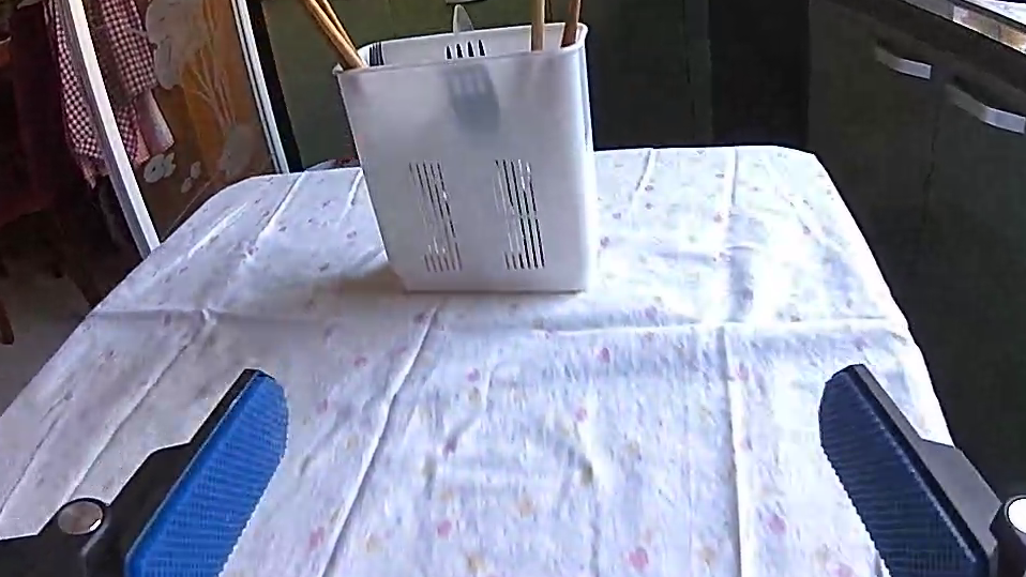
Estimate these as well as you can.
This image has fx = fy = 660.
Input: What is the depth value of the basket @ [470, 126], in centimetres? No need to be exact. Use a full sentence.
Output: The range from the camera to the basket @ [470, 126] is 36 centimetres.
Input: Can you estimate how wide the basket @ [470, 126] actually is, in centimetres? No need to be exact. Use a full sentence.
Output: From the image, the width of the basket @ [470, 126] is estimated at 14 centimetres.
